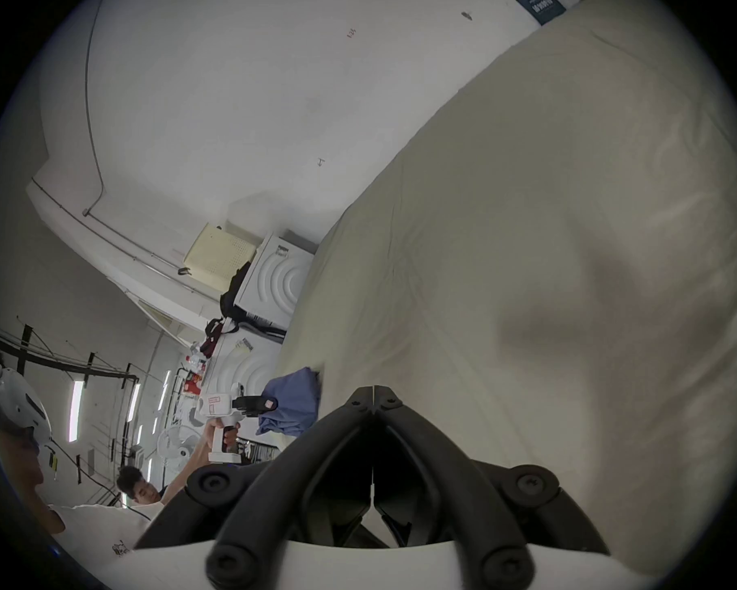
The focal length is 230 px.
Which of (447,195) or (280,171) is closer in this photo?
(447,195)

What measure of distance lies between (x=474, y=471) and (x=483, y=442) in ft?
0.523

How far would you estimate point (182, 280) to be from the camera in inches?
65.77

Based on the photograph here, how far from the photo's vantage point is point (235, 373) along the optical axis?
1028 millimetres

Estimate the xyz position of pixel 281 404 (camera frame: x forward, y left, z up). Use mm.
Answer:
(537, 229, -288)

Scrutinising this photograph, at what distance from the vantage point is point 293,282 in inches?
55.18

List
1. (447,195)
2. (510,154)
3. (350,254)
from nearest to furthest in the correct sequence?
(510,154) < (447,195) < (350,254)

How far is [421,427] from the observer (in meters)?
0.072

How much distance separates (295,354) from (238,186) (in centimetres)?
118.9

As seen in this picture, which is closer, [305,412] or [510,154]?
[510,154]

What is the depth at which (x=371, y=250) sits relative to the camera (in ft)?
1.921

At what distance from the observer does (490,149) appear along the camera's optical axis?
307mm

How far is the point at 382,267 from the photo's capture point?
0.488m

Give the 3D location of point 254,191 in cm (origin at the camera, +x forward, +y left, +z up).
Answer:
(129.1, 74.8, 66.9)

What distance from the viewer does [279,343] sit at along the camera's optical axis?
123.2cm

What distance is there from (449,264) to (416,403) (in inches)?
7.41

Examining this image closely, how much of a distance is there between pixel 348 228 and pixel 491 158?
708 mm

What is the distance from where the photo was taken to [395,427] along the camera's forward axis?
7.5 cm

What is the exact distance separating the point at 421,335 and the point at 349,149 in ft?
3.373

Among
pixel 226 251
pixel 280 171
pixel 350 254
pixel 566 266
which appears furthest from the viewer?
pixel 226 251

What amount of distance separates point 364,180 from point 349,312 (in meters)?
0.865

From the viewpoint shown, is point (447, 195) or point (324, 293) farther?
point (324, 293)

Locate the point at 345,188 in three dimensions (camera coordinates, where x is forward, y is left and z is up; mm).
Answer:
(1186, 129, 590)
